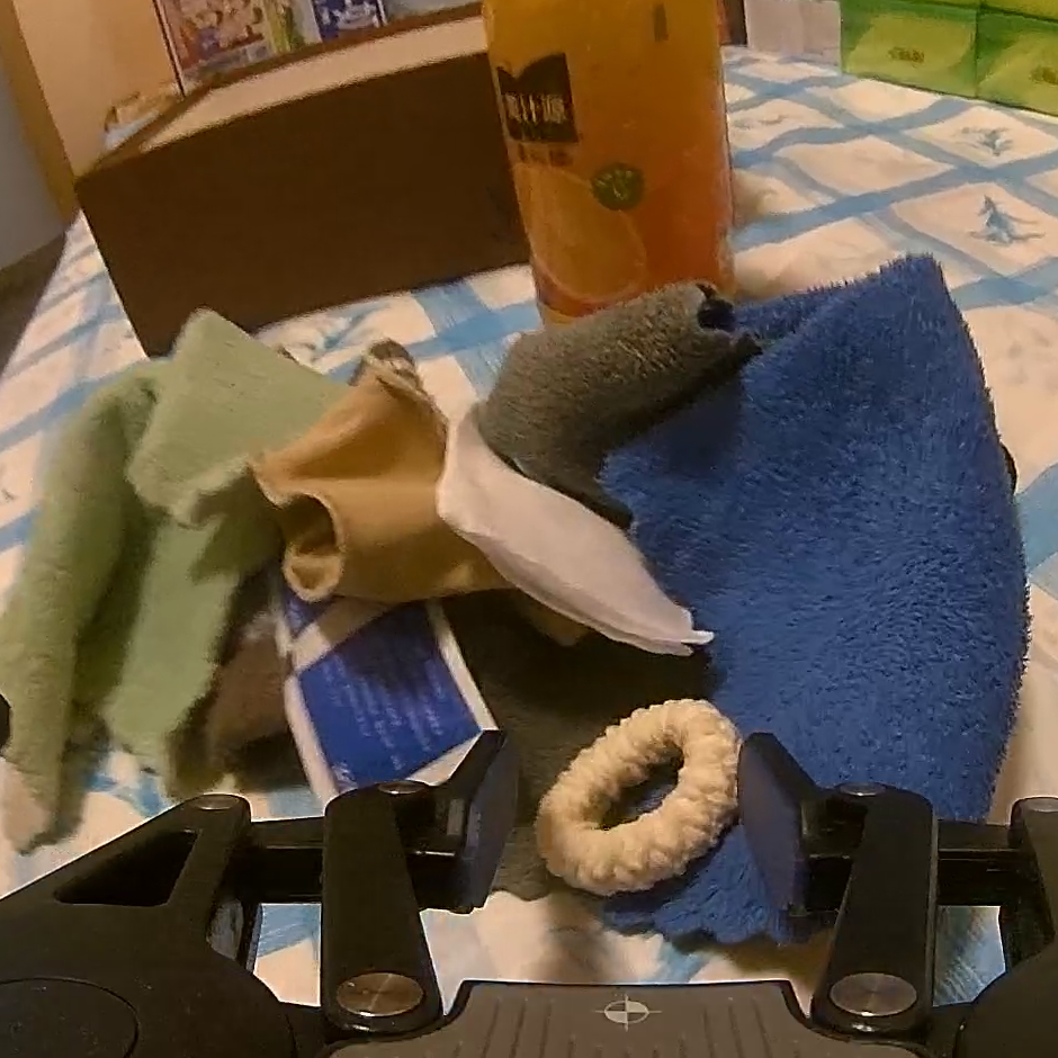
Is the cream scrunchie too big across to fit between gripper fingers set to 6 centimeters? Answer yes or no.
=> No.
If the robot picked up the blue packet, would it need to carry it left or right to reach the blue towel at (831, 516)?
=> Right.
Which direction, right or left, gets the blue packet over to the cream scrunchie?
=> Right.
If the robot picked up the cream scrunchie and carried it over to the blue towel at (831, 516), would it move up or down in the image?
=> Up.
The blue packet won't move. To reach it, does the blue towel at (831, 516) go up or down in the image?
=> Down.
